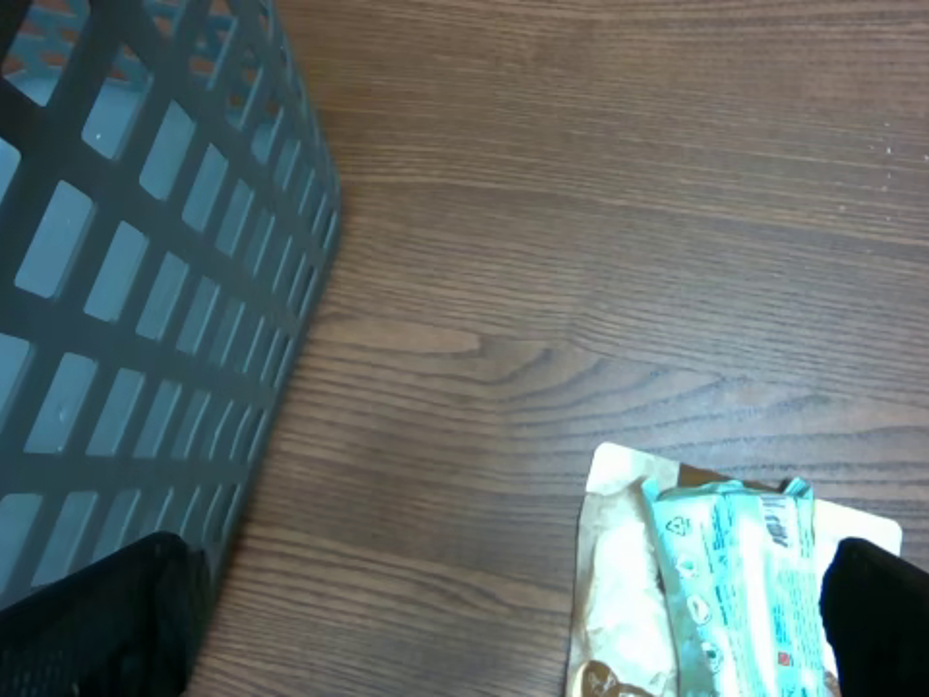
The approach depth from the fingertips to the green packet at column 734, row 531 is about 14.9 centimeters.
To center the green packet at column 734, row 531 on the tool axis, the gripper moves 10.8 centimeters to the right and 12.7 centimeters down.
